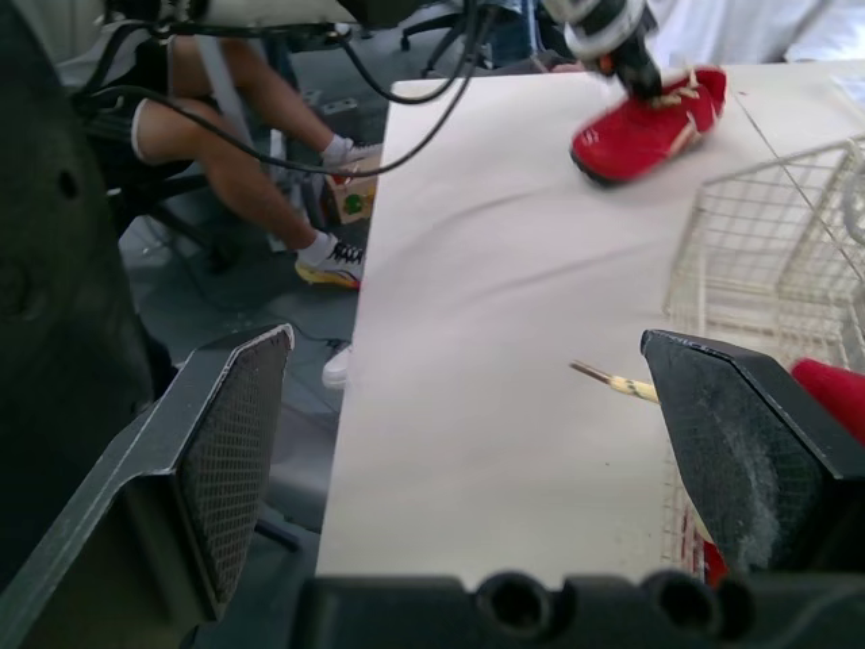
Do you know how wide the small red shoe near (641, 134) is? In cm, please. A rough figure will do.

6

